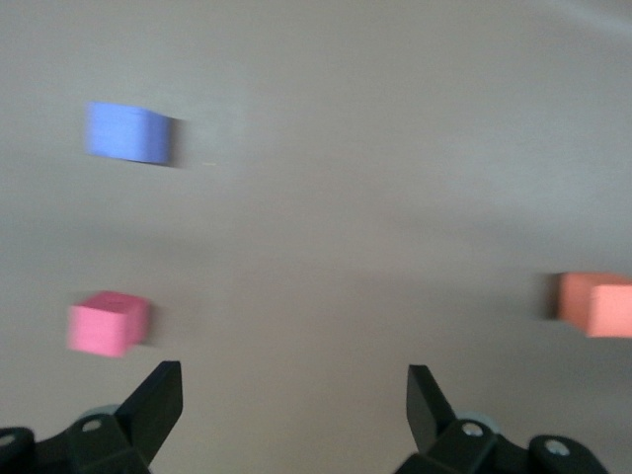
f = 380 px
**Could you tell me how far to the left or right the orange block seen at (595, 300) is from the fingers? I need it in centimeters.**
32.9 centimeters right.

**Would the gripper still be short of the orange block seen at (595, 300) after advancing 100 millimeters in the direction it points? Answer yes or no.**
Yes.

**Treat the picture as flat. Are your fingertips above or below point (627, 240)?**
Below.

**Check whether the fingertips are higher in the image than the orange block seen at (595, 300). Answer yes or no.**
No.

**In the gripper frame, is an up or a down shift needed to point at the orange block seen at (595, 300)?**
Down.

